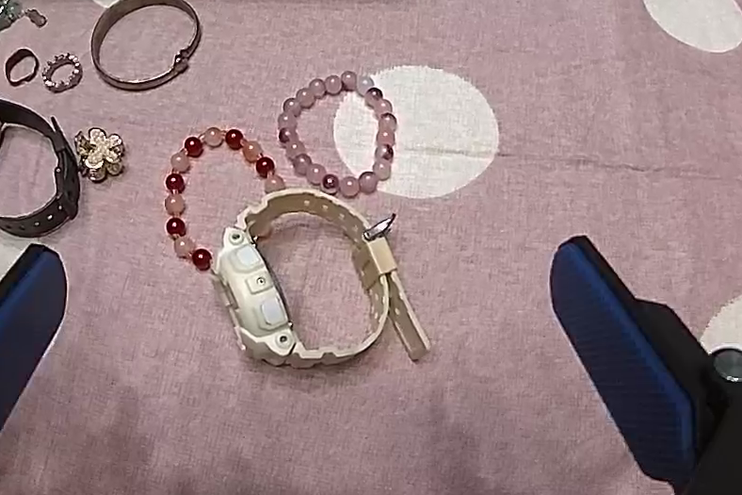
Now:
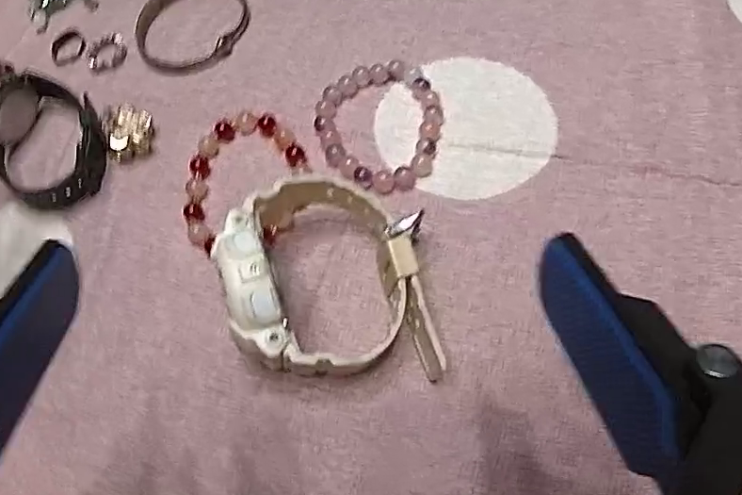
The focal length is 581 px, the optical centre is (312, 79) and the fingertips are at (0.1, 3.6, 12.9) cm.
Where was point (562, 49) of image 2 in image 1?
[498, 54]
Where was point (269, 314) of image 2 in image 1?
[278, 320]
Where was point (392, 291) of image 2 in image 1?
[372, 286]
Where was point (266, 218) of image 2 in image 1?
[254, 230]
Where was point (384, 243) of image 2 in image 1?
[362, 244]
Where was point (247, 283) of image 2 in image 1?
[256, 295]
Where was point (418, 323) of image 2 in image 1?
[399, 312]
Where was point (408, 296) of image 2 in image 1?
[389, 290]
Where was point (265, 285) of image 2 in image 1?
[272, 295]
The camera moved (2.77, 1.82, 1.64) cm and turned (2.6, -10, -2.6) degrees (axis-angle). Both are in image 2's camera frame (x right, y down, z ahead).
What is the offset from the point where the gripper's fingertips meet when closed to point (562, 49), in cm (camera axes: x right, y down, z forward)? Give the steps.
Same point in image 1: (498, 54)
Lens distortion: too large to triangulate
Estimated depth ≈ 24.1 cm
Right of the camera ≈ 11.1 cm
Down from the camera ≈ -1.3 cm
Offset = (right, down, depth) - fingertips = (11.1, -1.3, 24.1) - (0.1, 3.6, 12.9) = (11.0, -4.9, 11.2) cm
Between the fingers? no
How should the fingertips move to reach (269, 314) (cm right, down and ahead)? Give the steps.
Same point in image 1: (278, 320)
Lens distortion: noticeable, but triangulation still works here
With the camera's turn undone = (278, 320) rotated by (-2.6, 10, 2.6) degrees = (368, 353)
Parallax in x = 368 - 269 = 99 px
Pixels from centre = 368 - 312 = 56 px
Depth = (focal length * move right - pixels from centre * move ahead) / parallax = (581 * 2.77 - 56 * 1.64) / 99 = (1609.37 - 91.84) / 99 = 1517.53 / 99 = 15.3 cm
Right of the camera ≈ -1.2 cm
Down from the camera ≈ 6.6 cm
Offset = (right, down, depth) - fingertips = (-1.2, 6.6, 15.3) - (0.1, 3.6, 12.9) = (-1.3, 3.0, 2.4) cm
Between the fingers? no
